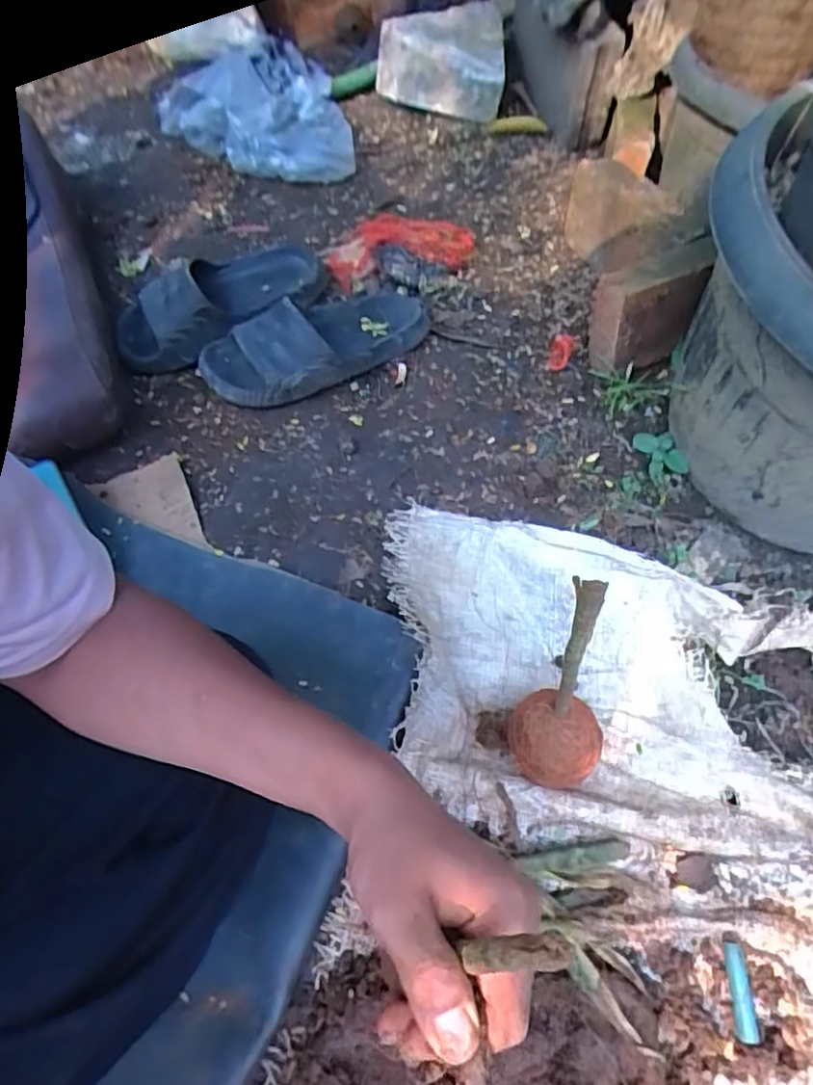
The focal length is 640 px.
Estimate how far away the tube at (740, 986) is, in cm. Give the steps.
Opposite edges: (733, 939), (750, 1046)
Actual size across the line of sight: about 7.8 cm
Size in pixels = sqrt((750 - 733)^2 + (1046 - 939)^2) = 108 px
Distance from the camera = focal length * actual size / size in pixels = 640 * 7.8 / 108 = 46.2 cm
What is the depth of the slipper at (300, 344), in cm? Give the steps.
Opposite edges: (206, 383), (418, 299)
Actual size across the line of sight: about 26.5 cm
Size in pixels = sqrt((418 - 206)^2 + (383 - 299)^2) = 228 px
Distance from the camera = focal length * actual size / size in pixels = 640 * 26.5 / 228 = 74.4 cm
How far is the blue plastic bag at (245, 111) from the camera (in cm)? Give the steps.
Opposite edges: (159, 124), (349, 124)
Actual size across the line of sight: about 29.5 cm
Size in pixels = 349 - 159 = 190 px
Distance from the camera = focal length * actual size / size in pixels = 640 * 29.5 / 190 = 99.4 cm
